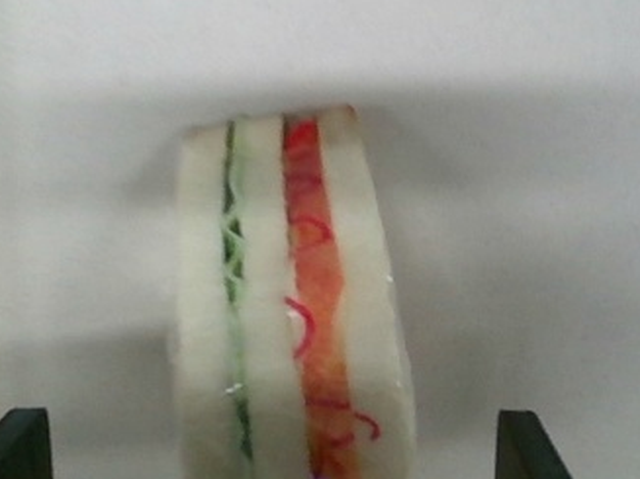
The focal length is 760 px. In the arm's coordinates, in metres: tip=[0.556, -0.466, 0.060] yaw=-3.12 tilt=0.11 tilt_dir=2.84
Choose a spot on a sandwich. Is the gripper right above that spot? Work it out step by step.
Sandwich: at (294, 345)
Going straight down, the gripper lands at: (279, 421)
Error right in the image: about 0.003 m
Error up in the image: about 0.020 m
Image right, in the arm's axes = (cos(yaw), sin(yaw)) = (cos(-3.12), sin(-3.12)) = (-1.000, -0.022)
Image up, in the arm's axes = (-sin(yaw), cos(yaw)) = (0.022, -1.000)
Move = error right * image right + error up * image up = 0.003 * (-1.000, -0.022) + 0.020 * (0.022, -1.000) = (-0.003, -0.020) m
Target = tip + move = (0.556, -0.466) + (-0.003, -0.020) = (0.553, -0.486) m
Length of the move = sqrt((-0.003)^2 + (-0.020)^2) = 0.02022 m
Lined up (within 0.02 m)? 0.02022 >= 0.02, so no
